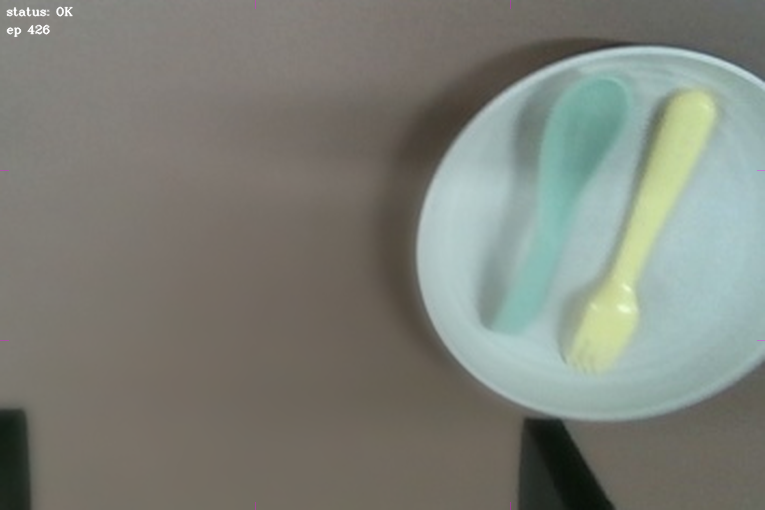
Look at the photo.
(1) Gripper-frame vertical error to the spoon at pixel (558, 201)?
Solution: 15 mm up
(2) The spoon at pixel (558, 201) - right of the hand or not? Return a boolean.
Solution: true
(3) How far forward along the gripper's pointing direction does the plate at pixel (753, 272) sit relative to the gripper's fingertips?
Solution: 265 mm
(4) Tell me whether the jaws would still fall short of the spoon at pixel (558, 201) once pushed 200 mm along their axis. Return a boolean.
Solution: true
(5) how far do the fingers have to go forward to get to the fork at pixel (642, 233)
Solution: 257 mm
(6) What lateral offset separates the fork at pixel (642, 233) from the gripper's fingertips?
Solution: 169 mm to the right
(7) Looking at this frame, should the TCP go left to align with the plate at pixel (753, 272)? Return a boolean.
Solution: false
